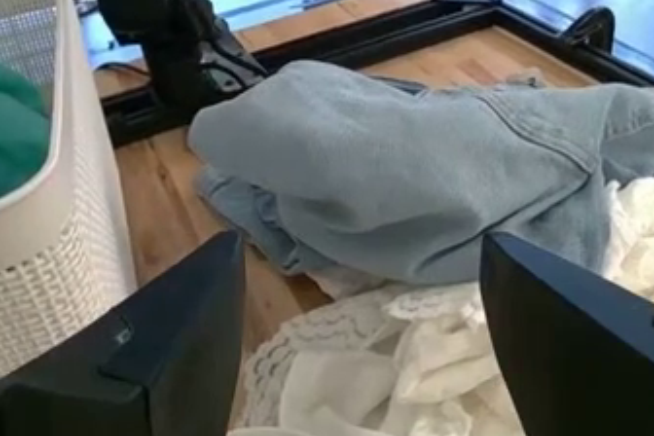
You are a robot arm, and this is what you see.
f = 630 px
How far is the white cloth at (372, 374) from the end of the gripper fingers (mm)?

Looks like 235 mm.

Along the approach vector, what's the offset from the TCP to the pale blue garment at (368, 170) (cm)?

21.0 cm along the approach axis.

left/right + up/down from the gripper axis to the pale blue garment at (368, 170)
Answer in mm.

Shift 16 mm to the right and 71 mm down.

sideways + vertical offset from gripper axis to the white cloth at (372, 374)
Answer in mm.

Aligning the claw with the white cloth at (372, 374) in the tool frame takes 17 mm to the right and 166 mm down.

